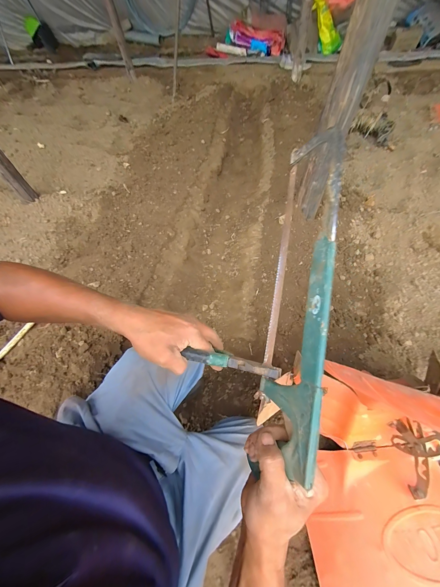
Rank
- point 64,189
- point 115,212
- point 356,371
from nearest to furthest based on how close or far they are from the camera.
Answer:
point 356,371, point 115,212, point 64,189

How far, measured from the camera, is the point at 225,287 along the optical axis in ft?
3.918

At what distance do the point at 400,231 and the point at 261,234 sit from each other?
71.7 centimetres

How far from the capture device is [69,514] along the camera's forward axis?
217 millimetres

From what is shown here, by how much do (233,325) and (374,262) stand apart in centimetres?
74.3

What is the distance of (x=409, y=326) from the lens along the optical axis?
910mm

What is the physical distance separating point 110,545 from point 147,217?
4.218 feet

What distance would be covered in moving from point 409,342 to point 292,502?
0.932m

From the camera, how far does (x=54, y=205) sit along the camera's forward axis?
4.777 feet

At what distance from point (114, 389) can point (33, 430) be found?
0.779ft

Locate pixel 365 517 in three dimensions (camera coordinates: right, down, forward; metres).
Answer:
(0.341, 0.526, 0.520)

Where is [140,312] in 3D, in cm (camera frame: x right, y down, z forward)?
(-11.4, 2.7, 31.6)

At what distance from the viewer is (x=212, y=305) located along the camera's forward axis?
1.144 metres

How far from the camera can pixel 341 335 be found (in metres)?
0.783

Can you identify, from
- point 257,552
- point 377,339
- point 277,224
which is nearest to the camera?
point 257,552

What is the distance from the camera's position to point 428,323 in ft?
2.975

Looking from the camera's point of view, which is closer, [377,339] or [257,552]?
[257,552]

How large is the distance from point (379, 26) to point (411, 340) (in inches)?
39.44

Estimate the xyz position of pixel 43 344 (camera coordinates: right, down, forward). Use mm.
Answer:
(-703, 202, 881)

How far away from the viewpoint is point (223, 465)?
521mm

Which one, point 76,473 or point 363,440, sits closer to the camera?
point 76,473

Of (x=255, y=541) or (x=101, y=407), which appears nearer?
(x=255, y=541)

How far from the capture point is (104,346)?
82.0 centimetres
